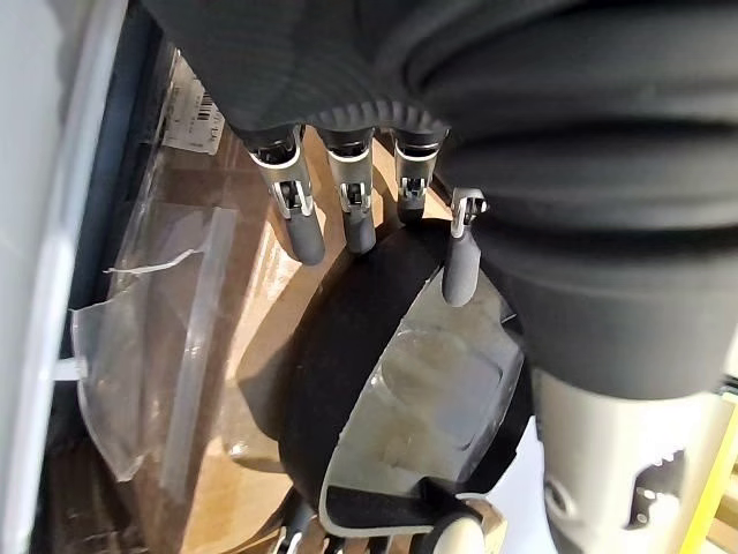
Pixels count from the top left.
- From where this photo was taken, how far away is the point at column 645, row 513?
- around 2.8 inches
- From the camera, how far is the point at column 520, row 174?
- around 2.0 inches
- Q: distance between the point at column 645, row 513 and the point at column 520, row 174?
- around 2.8 inches
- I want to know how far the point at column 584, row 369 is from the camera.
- around 2.4 inches
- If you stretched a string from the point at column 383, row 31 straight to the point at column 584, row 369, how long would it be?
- around 2.4 inches
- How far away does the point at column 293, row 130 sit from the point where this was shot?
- around 4.0 inches
